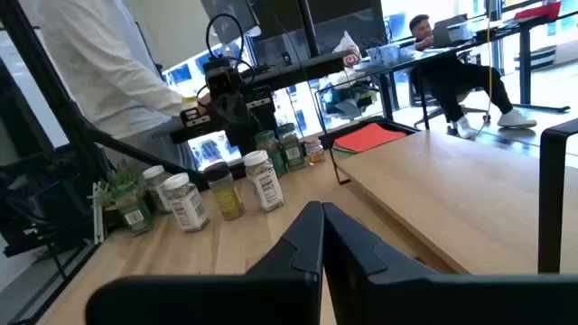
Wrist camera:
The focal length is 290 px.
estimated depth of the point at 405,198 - 370 millimeters
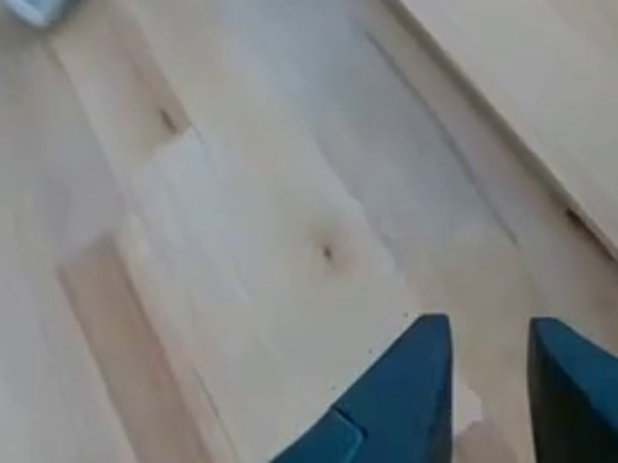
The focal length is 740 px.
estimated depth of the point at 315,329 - 300 millimeters
